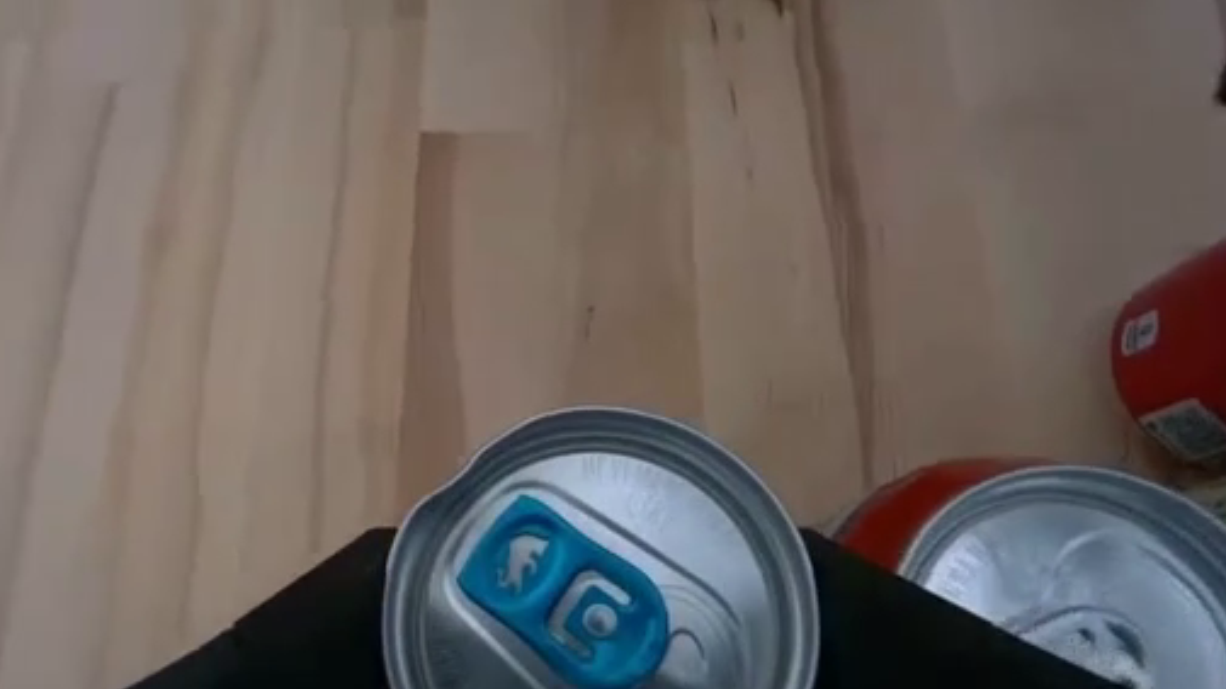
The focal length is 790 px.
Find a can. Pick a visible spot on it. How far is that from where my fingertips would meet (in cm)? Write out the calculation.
Where the fingertips would meet: at (588, 571), depth ≈ 11.0 cm
Can: at (1198, 345), depth ≈ 19.7 cm
Ahead = object depth - fingertip depth = 19.7 - 11.0 = 8.7 cm
Right of the fingertips ≈ 16.3 cm
Down from the fingertips ≈ -4.1 cm
Straight-line distance = sqrt(ahead^2 + right^2 + down^2) = sqrt(8.7^2 + 16.3^2 + (-4.1)^2) = 18.9 cm
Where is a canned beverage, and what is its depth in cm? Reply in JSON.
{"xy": [603, 598], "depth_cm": 8.9}
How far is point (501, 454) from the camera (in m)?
0.093
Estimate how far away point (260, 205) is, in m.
0.256
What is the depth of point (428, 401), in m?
0.235
